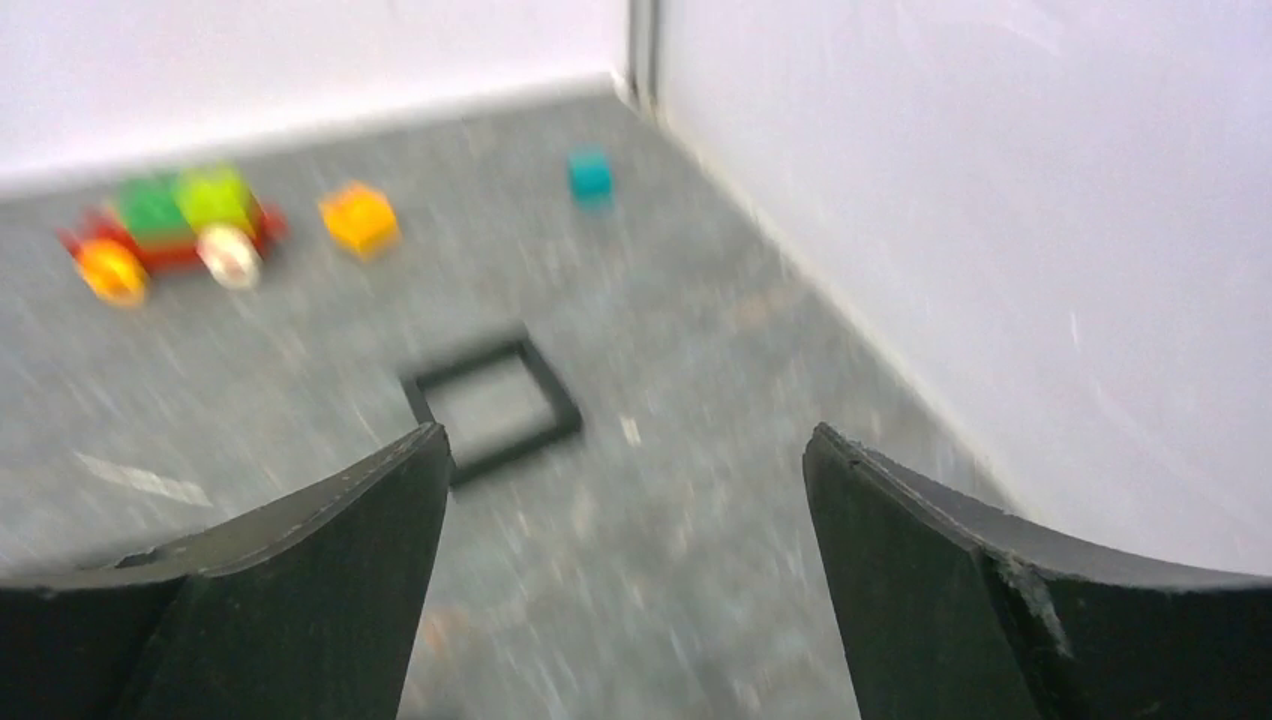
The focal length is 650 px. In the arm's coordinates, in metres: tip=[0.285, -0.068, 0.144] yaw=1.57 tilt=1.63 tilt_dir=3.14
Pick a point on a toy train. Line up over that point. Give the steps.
Toy train: pixel (180, 225)
Going straight down, the gripper lands at: (622, 649)
Error right in the image ≈ -0.260 m
Error up in the image ≈ 0.225 m
Image right, in the arm's axes = (cos(yaw), sin(yaw)) = (cos(1.57), sin(1.57)) = (0.001, 1.000)
Image up, in the arm's axes = (-sin(yaw), cos(yaw)) = (-1.000, 0.001)
Move = error right × image right + error up × image up = -0.260 × (0.001, 1.000) + 0.225 × (-1.000, 0.001) = (-0.225, -0.260) m
New position = tip + move = (0.285, -0.068) + (-0.225, -0.260) = (0.060, -0.328) m
Length of the move = √((-0.225)² + (-0.260)²) = 0.344 m
Lined up before moving (within 0.02 m)? 0.344 ≥ 0.02, so no
